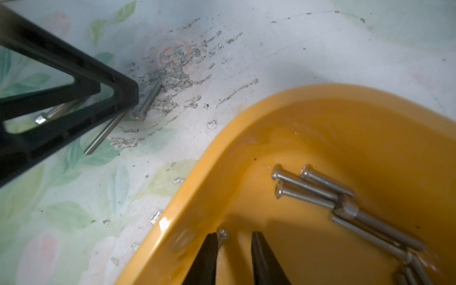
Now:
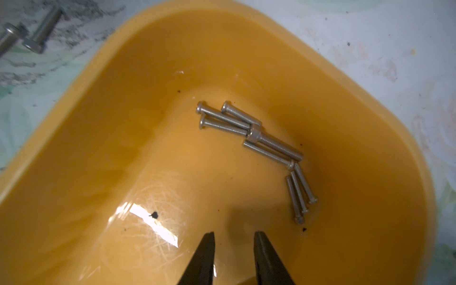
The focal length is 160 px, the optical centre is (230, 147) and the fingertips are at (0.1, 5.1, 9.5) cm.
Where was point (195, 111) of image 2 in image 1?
[270, 176]
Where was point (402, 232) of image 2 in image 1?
out of view
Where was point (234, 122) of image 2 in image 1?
[318, 191]
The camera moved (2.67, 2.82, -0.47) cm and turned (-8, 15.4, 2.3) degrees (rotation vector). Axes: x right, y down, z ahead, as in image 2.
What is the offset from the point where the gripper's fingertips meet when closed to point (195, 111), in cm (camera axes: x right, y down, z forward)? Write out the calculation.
In image 1: (270, 176)
Lens distortion: small, but non-square pixels can throw off triangulation
Depth ≈ 12.5 cm
Right of the camera = (x − centre x) × depth ÷ focal length = (195 − 230) × 12.5 ÷ 160 = -2.7 cm
Down from the camera = (y − centre y) × depth ÷ focal length = (111 − 147) × 12.5 ÷ 160 = -2.8 cm
Offset = (right, down, depth) − fingertips = (-2.7, -2.8, 12.5) − (0.1, 5.1, 9.5) = (-2.8, -7.9, 3.0) cm
If I closed now, would that point be between the fingertips? no
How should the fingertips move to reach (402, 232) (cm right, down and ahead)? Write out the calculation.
In image 1: out of view, so can't triangulate
Depth ≈ 8.2 cm
Right of the camera ≈ 8.8 cm
Down from the camera ≈ 4.0 cm
Offset = (right, down, depth) − fingertips = (8.8, 4.0, 8.2) − (0.1, 5.1, 9.5) = (8.7, -1.1, -1.3) cm
If I closed now, would that point be between the fingertips? no
